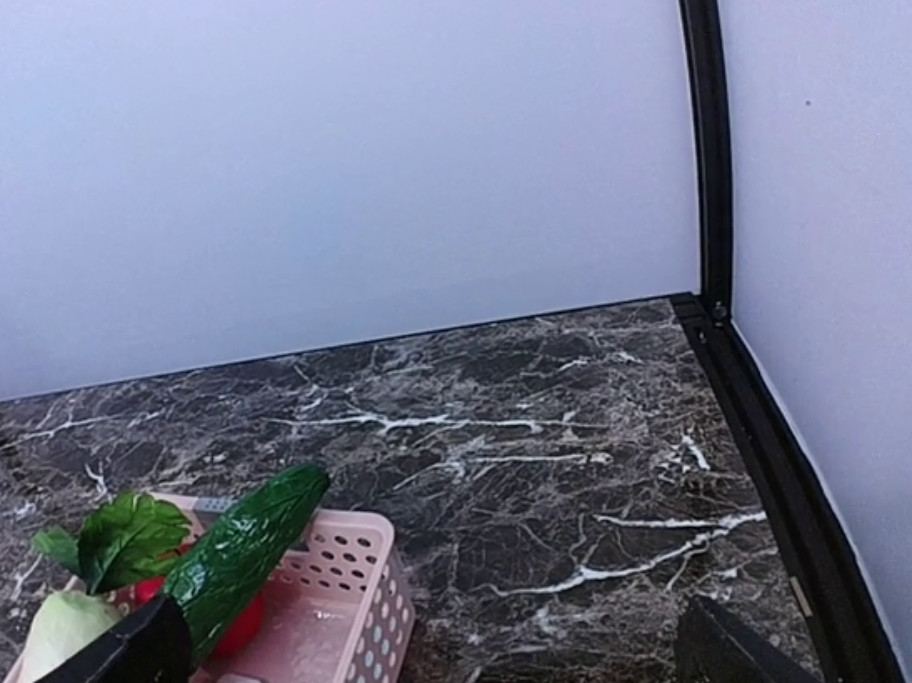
**Question:** If you want to line up with the dark green vegetable at pixel x=247, y=557, is it a left or a right move?
**Answer:** left

**Question:** What's the z-distance of the dark green vegetable at pixel x=247, y=557 from the camera? Roughly is fine. Don't use digits.
**Answer:** eleven inches

